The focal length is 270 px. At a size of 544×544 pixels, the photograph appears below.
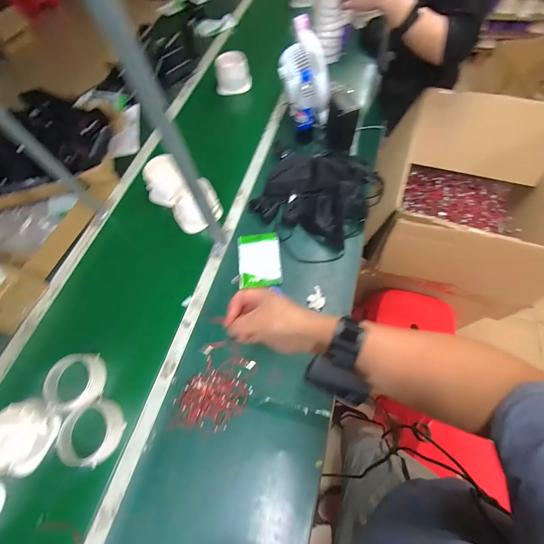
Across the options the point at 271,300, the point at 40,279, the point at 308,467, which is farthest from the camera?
the point at 40,279

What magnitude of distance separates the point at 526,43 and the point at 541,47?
80mm

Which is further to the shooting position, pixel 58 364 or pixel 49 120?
pixel 49 120

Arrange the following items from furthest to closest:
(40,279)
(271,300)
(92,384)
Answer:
(40,279), (92,384), (271,300)

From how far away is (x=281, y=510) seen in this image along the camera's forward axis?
56.8 centimetres

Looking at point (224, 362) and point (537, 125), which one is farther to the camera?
point (537, 125)

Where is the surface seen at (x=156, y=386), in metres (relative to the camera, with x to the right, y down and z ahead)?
(-0.290, 0.287, 0.684)

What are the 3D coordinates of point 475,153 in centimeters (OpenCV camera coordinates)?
(75.1, -43.8, 100.4)

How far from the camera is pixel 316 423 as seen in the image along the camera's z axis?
2.044ft

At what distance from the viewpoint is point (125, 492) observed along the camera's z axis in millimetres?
591

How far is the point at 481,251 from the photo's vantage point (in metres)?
0.67

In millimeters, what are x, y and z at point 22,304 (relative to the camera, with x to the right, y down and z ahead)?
(-714, 94, 777)

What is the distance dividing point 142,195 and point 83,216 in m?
0.20

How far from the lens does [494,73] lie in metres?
1.55

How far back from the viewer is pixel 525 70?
1.48m

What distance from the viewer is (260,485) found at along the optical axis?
59.5cm

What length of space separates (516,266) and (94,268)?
1234mm

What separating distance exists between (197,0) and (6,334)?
2031mm

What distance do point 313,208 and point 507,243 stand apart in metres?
0.48

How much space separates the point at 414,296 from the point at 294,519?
2.612 feet

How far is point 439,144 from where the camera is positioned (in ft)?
3.37

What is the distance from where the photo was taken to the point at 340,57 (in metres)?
1.36

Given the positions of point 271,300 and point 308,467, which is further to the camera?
point 308,467
